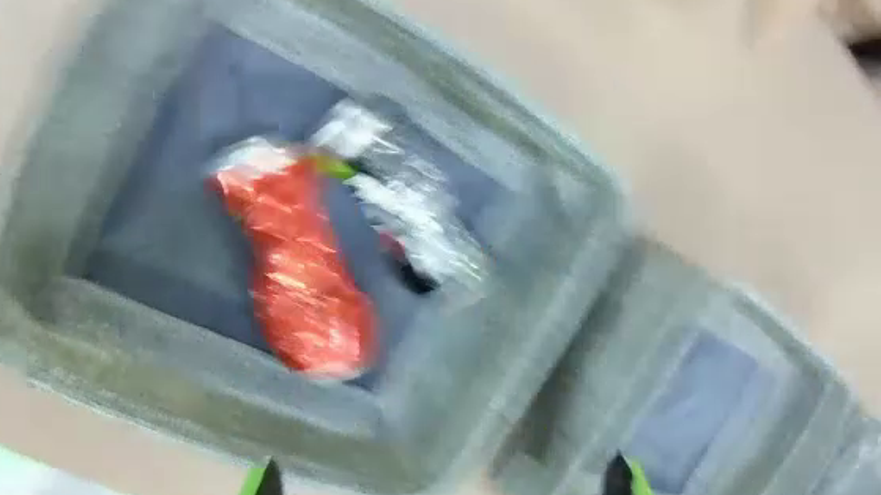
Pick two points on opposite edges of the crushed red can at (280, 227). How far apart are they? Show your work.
Physical span ≈ 13.3 cm
Endpoints: (246, 142), (342, 379)
Apparent span = √((342 - 246)² + (379 - 142)²) = 256 px
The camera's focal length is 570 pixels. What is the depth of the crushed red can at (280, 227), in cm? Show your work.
Depth = focal length · physical span / apparent span = 570 · 13.3 / 256 = 29.6 cm
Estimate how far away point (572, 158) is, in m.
0.282
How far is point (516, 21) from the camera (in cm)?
30.9
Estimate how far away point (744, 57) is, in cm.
36.0
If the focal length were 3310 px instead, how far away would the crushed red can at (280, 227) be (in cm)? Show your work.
Depth = focal length · physical span / apparent span = 3310 · 13.3 / 256 = 172.0 cm
